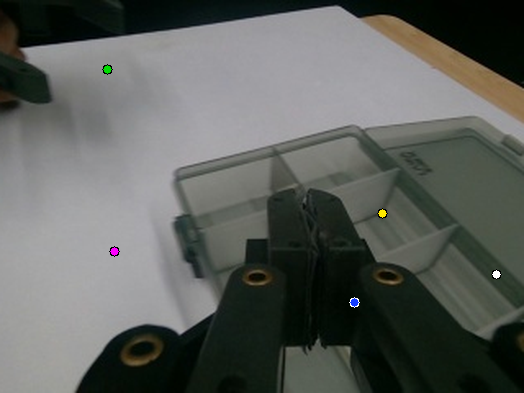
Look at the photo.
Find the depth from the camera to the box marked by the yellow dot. 242 millimeters
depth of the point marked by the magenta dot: 221 millimeters
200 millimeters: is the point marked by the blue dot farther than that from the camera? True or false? false
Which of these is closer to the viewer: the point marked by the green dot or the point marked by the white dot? the point marked by the white dot
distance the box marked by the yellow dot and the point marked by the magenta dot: 176 millimeters
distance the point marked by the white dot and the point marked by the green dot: 382 millimeters
